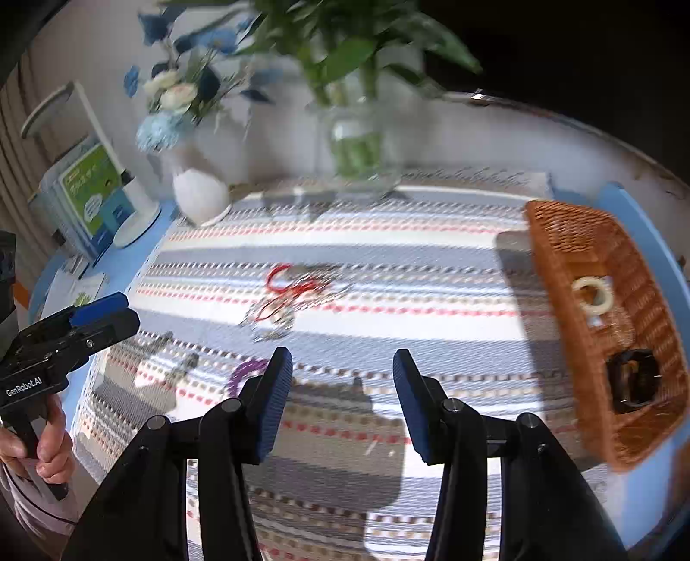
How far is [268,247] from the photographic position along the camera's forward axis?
0.352m

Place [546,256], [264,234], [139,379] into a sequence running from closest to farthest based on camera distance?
[546,256], [139,379], [264,234]

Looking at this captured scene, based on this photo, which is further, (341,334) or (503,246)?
(503,246)

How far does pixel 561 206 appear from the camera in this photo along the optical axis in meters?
0.226

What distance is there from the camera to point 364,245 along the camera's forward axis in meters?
0.324

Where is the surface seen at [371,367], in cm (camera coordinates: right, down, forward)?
(2.5, 7.1, 23.0)

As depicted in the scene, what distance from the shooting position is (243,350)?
0.260 meters

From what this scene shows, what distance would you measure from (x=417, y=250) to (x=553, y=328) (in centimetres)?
18.4

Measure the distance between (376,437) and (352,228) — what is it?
0.837 ft

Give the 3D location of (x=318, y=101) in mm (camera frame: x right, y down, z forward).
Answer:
(-31, -224, 262)

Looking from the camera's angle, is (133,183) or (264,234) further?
(133,183)

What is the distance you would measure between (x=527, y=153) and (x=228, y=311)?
1.693ft

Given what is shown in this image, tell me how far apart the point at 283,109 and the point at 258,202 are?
17.0cm

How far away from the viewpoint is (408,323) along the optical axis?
251 millimetres

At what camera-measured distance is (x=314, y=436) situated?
0.198 m

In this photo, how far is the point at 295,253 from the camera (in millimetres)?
335

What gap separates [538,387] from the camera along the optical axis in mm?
182

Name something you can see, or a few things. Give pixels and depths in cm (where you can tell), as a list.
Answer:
- cream coil ring (593, 296)
- black clip (634, 380)
- white vase (200, 194): 36.3 cm
